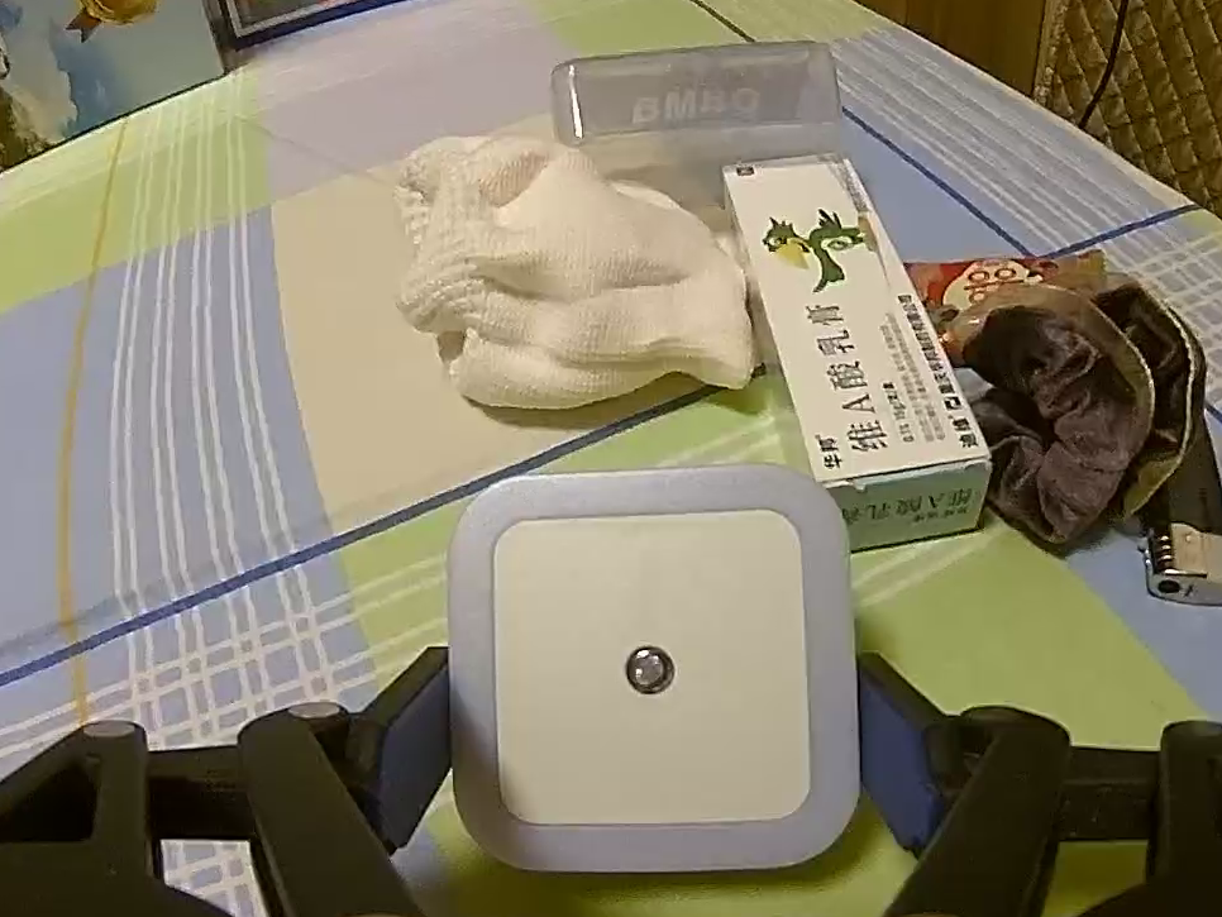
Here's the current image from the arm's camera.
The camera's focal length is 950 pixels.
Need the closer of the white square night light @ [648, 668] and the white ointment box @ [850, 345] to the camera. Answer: the white square night light
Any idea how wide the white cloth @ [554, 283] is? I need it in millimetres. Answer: 88 millimetres
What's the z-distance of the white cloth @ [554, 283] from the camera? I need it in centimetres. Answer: 22.3 centimetres
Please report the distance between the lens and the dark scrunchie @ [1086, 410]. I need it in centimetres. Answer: 18.3 centimetres
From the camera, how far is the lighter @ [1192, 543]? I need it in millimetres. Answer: 190 millimetres
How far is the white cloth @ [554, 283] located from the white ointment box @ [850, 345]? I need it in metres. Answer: 0.071 metres
